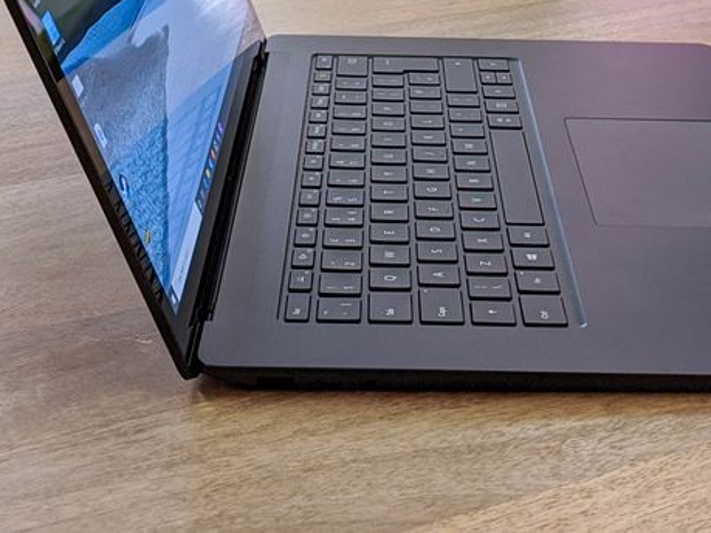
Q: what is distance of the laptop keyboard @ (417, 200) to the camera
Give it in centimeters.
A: 81.1 cm.
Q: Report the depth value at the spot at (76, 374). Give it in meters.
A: 0.719 m.
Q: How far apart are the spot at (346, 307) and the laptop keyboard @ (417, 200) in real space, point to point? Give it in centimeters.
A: 7.8 cm.
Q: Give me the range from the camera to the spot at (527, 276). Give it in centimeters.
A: 76.7 cm.
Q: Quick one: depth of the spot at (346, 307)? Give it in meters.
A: 0.745 m.
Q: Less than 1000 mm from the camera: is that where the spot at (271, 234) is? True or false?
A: True.
